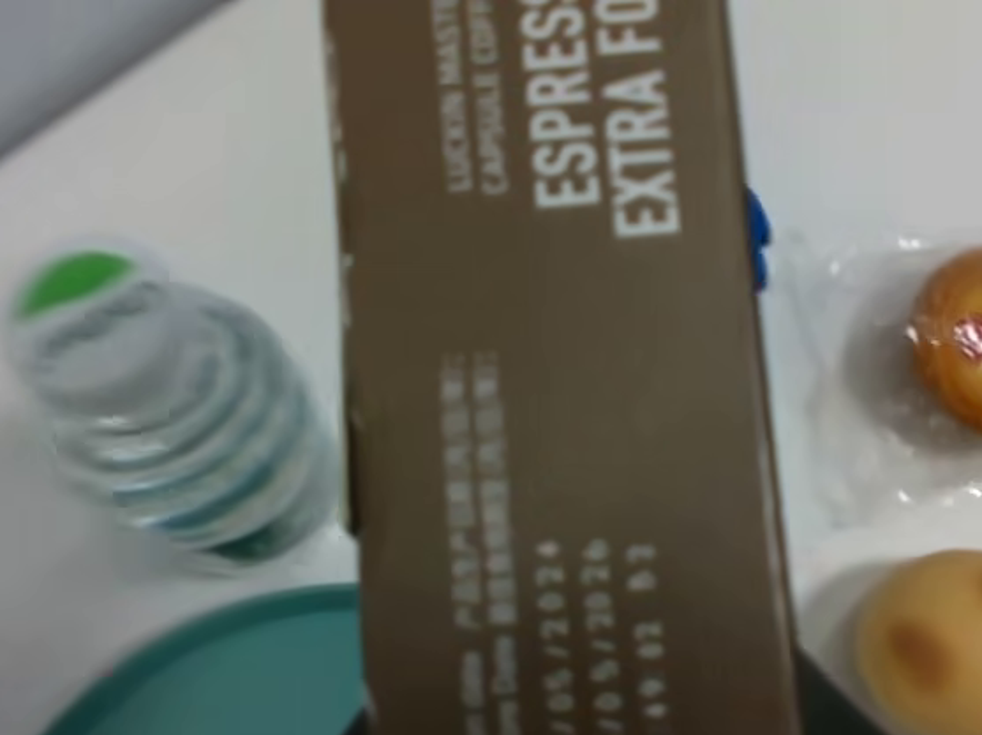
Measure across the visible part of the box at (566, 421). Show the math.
Physical span ≈ 3.1 cm
Endpoints: (349, 438), (766, 407)
Span in the image = √((766 − 349)² + (438 − 407)²) = 418 px
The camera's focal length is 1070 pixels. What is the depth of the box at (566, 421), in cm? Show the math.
Depth = focal length × physical span ÷ span in the image = 1070 × 3.1 ÷ 418 = 7.9 cm
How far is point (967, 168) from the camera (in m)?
0.40
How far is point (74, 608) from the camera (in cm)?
34.3
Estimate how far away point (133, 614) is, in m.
0.34
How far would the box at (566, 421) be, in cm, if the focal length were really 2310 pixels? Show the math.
Depth = focal length × physical span ÷ span in the image = 2310 × 3.1 ÷ 418 = 17.1 cm
